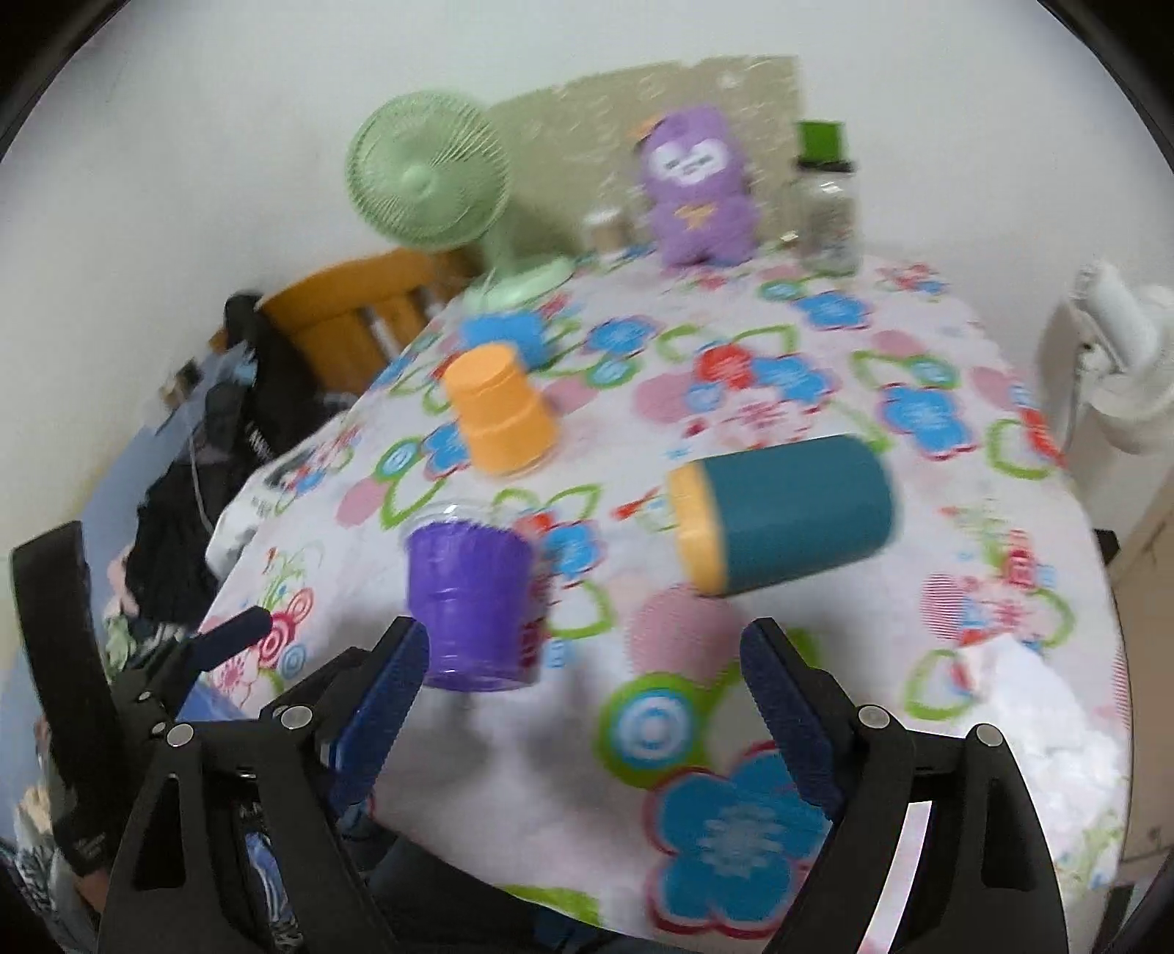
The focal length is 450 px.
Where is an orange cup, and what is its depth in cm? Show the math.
Pixel: (503, 419)
Edges: (475, 348), (523, 467)
Size in the image = √((523 − 475)² + (467 − 348)²) = 128 px
Physical size ≈ 8.9 cm
Distance from the camera = focal length × physical size ÷ size in the image = 450 × 8.9 ÷ 128 = 31.3 cm
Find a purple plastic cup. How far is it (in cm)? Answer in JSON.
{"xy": [467, 568], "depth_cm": 19.9}
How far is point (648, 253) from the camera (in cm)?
57.1
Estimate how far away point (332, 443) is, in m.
0.446
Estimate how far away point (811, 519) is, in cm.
17.8
